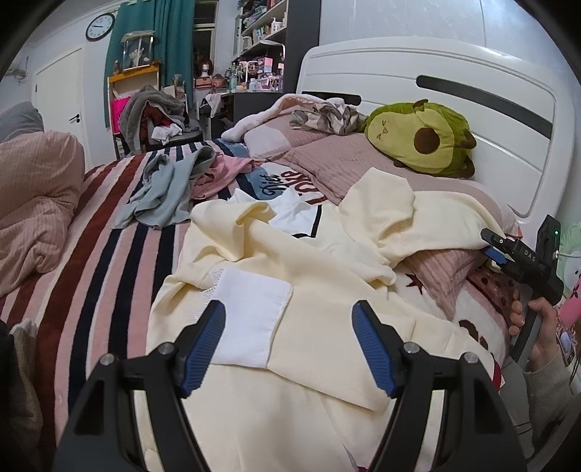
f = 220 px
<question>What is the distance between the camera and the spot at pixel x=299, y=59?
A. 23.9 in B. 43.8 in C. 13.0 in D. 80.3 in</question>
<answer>B. 43.8 in</answer>
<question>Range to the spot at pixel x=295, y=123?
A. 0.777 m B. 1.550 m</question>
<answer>A. 0.777 m</answer>
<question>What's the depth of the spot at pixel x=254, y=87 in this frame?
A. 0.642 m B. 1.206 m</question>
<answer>B. 1.206 m</answer>
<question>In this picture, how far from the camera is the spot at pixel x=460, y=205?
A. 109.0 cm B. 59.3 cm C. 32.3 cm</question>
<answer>C. 32.3 cm</answer>
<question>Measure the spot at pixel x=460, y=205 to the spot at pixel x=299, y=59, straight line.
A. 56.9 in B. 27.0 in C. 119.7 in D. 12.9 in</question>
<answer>A. 56.9 in</answer>
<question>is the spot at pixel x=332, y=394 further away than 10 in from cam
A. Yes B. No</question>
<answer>B. No</answer>
